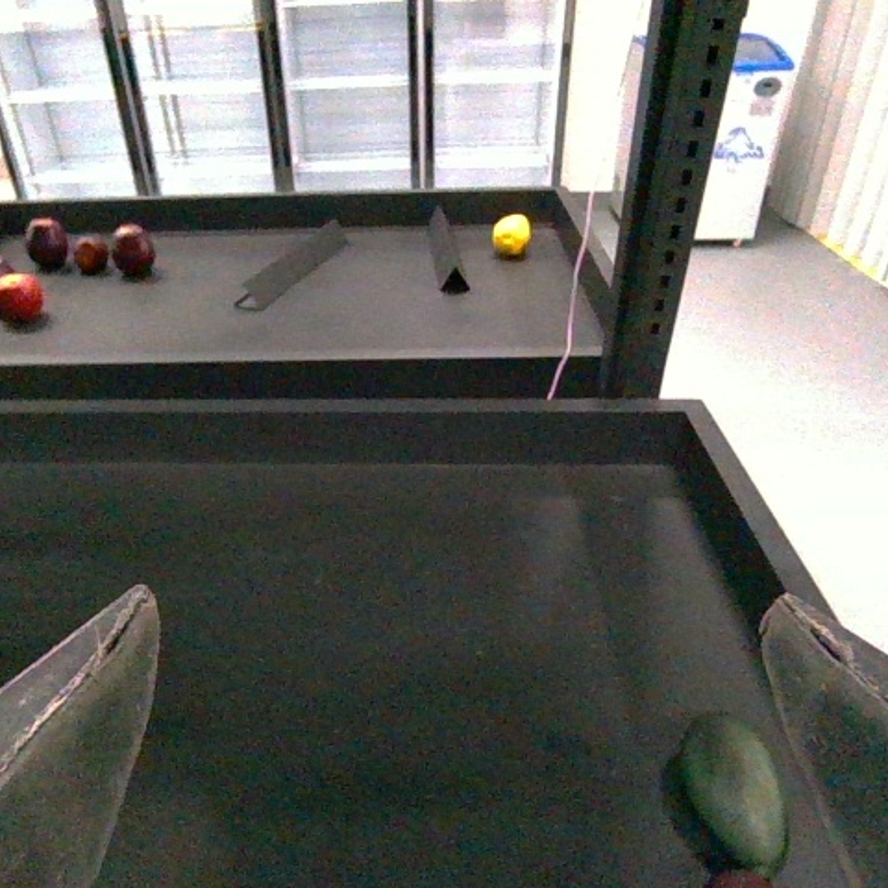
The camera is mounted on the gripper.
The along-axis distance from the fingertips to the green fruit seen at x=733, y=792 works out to 202mm.
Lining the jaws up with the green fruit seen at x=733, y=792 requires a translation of 191mm right and 326mm down.
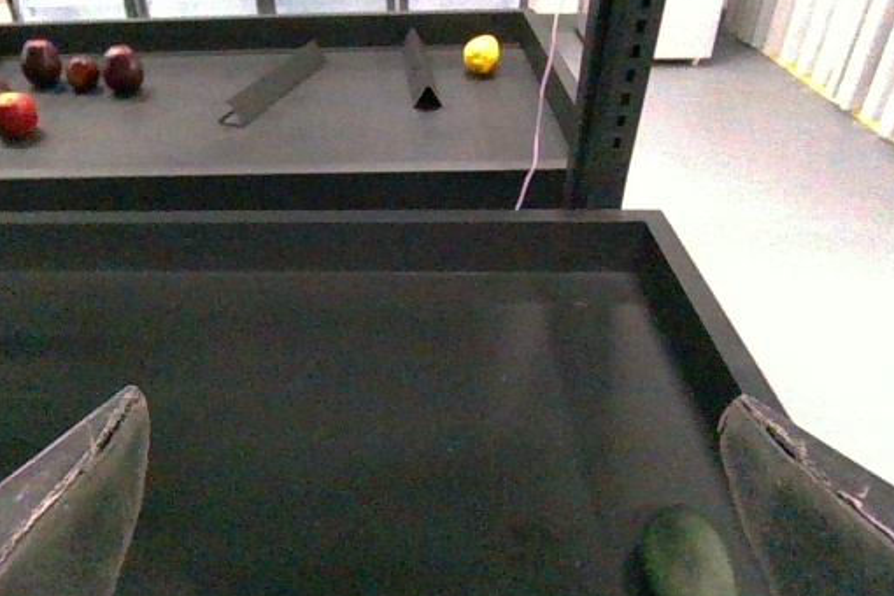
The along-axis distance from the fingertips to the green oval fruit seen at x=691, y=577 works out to 206mm.
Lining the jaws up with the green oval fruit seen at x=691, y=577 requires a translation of 191mm right and 325mm down.
